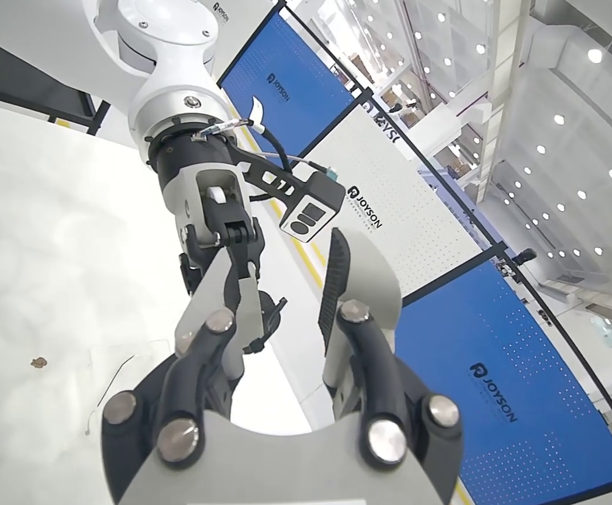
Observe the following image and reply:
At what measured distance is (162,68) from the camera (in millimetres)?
198

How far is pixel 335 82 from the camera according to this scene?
131.9 cm

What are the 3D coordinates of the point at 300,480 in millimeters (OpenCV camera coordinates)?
(-1, 45, 59)

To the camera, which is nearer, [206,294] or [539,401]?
[206,294]

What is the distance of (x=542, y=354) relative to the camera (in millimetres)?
1310

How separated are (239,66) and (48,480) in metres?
1.749

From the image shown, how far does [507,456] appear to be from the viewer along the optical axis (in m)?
1.497

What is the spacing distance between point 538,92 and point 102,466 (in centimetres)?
427.0

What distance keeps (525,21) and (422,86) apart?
4.965 feet

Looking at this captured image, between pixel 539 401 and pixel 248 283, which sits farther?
pixel 539 401

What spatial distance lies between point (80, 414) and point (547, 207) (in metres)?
5.698

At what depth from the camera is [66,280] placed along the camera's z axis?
34.8 centimetres

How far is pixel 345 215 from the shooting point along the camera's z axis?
1469 mm

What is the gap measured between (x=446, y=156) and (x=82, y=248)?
16.366 ft

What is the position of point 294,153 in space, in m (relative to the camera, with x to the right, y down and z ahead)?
(-0.067, -0.541, 1.481)

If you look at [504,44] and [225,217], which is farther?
[504,44]

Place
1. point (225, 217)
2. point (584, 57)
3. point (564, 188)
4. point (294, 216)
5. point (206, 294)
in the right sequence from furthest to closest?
point (564, 188) → point (584, 57) → point (294, 216) → point (225, 217) → point (206, 294)

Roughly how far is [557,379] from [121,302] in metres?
1.753

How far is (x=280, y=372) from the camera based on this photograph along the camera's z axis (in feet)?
1.786

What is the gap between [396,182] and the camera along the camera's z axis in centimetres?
134.7

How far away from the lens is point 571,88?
8.282 feet

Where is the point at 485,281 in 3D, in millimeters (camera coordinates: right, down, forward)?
(821, 129, 1326)

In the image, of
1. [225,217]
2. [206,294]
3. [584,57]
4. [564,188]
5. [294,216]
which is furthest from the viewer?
[564,188]
